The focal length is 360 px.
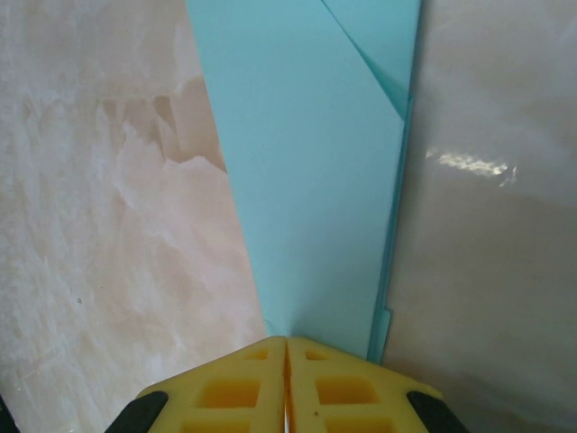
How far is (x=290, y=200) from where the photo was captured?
86 mm

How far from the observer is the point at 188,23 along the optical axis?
0.332 ft

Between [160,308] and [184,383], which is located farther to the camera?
[160,308]

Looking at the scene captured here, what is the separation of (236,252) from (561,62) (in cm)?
7.9

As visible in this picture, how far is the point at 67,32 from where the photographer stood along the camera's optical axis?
149mm

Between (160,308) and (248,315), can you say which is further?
(160,308)

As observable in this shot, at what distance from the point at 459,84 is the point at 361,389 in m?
0.06

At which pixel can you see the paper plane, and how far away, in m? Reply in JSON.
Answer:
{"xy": [306, 179], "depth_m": 0.082}

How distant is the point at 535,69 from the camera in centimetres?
5.4

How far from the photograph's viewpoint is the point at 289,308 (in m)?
0.09

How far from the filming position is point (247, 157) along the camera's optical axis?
3.65 inches

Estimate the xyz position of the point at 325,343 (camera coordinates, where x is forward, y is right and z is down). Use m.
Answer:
(0.085, 0.009, 0.029)

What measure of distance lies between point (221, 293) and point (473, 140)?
77 mm

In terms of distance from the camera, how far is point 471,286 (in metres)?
0.06

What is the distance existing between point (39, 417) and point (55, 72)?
0.23 m

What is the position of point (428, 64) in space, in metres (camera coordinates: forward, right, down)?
(0.063, 0.025, -0.028)

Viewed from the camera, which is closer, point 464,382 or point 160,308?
point 464,382

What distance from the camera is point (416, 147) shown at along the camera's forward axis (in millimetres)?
66
